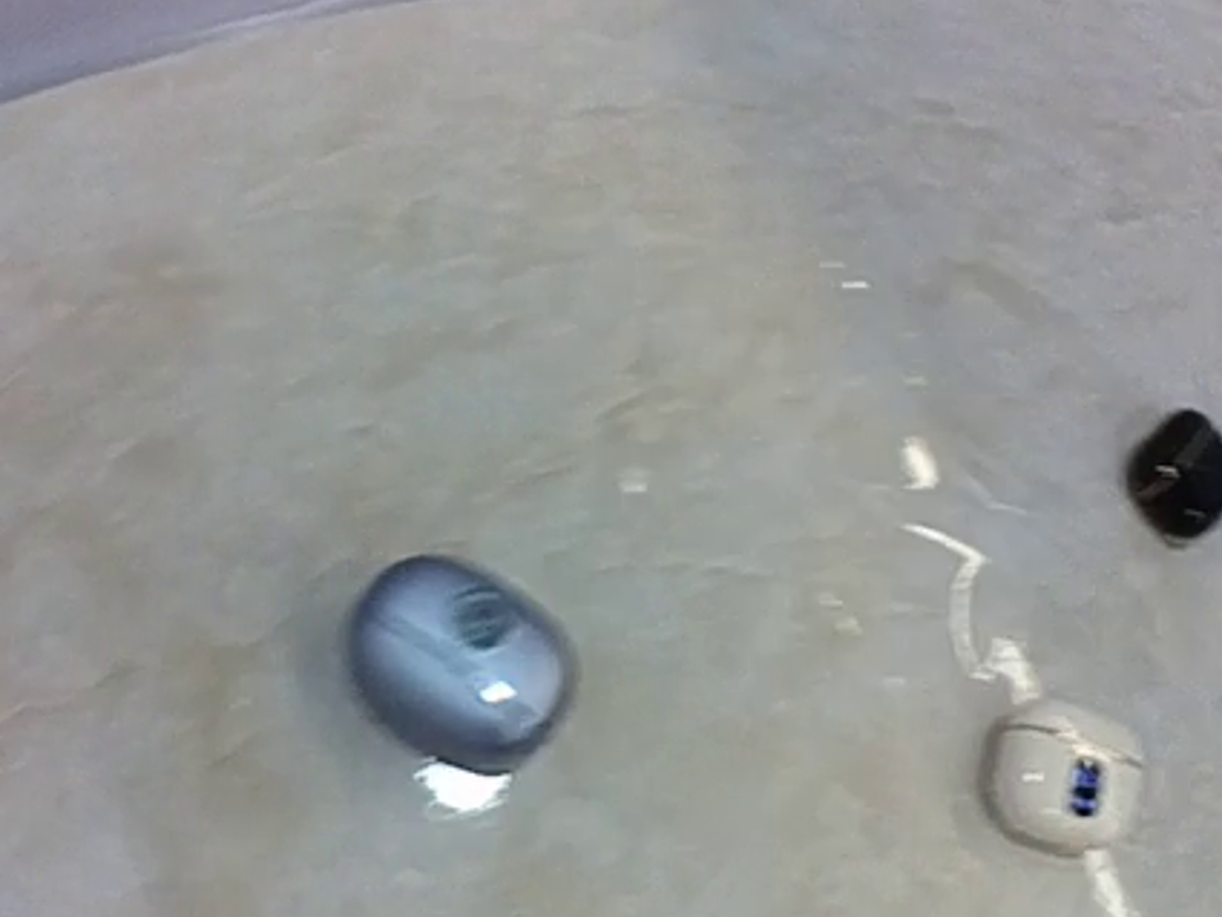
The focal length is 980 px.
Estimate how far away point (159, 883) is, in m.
0.240
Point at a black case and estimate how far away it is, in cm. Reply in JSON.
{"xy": [1183, 472], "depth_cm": 32.4}
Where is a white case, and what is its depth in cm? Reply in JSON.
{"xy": [1068, 777], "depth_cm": 29.2}
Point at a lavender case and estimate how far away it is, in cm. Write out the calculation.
Location: (461, 659)
Opposite edges: (355, 604), (555, 723)
Apparent size = √((555 − 355)² + (723 − 604)²) = 233 px
Actual size ≈ 6.2 cm
Depth = focal length × actual size / apparent size = 980 × 6.2 / 233 = 26.1 cm
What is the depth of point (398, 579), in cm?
25.8
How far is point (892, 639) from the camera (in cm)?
30.3
